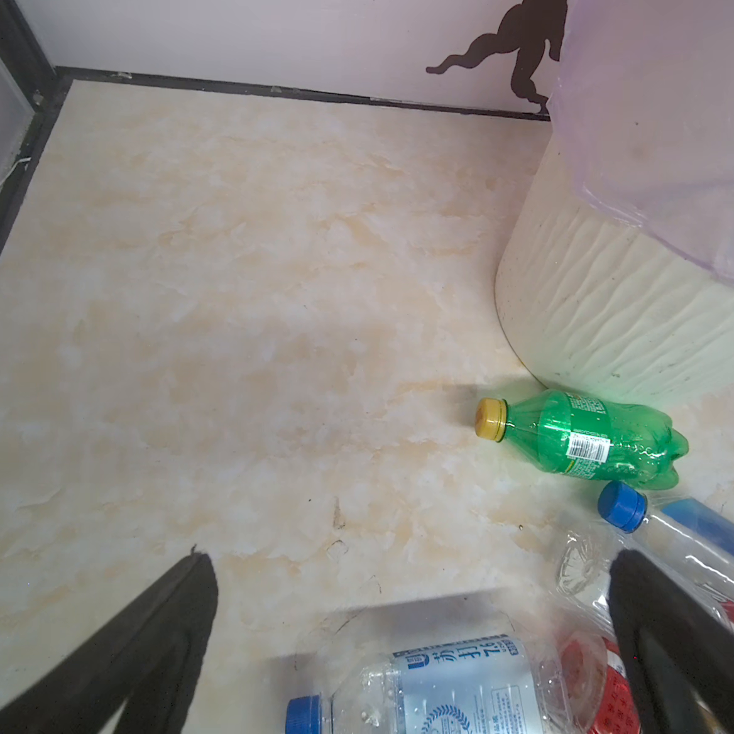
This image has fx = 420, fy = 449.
the blue label at (688, 512) side relative to gripper (left/right): Right
fingertips → the green bottle at (592, 439): 25.6 centimeters
fingers to the blue label at (688, 512) forward along the gripper's pointing direction: 17.3 centimeters
